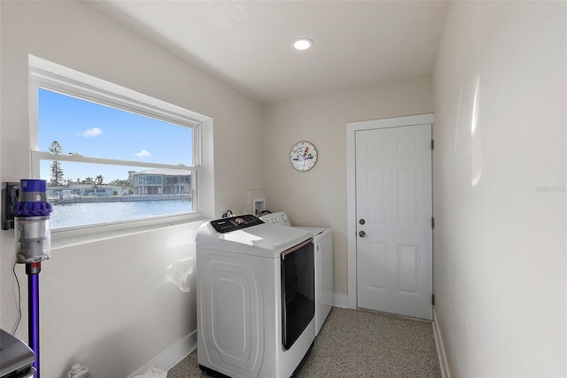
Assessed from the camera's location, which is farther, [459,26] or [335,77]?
[335,77]

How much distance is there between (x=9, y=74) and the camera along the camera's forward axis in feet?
3.87

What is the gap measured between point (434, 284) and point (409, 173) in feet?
3.70

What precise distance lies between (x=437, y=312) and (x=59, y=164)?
124 inches

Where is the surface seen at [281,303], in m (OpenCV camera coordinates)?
(-0.01, 0.74, 1.66)

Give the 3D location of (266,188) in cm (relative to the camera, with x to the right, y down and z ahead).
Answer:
(-23, -1, 334)

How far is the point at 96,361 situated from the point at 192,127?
1.90m

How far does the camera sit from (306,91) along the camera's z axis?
2.91 m

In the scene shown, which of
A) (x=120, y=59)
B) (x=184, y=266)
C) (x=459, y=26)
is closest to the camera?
(x=459, y=26)

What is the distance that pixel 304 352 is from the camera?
6.46ft

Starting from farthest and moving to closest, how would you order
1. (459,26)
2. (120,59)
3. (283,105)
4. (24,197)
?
(283,105)
(120,59)
(459,26)
(24,197)

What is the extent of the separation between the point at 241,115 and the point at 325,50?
4.02ft

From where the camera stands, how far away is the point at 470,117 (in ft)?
3.56

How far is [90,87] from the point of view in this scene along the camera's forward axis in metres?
1.61

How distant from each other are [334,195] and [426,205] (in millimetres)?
941

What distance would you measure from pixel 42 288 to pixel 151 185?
3.11 feet

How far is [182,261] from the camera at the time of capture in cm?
212

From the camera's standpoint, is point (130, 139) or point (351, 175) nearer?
point (130, 139)

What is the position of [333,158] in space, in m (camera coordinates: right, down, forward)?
(0.58, -0.35, 2.95)

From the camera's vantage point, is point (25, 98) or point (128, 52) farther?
point (128, 52)

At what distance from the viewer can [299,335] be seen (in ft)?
6.21

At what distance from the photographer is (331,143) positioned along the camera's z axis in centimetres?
296

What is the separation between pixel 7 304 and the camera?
117 cm
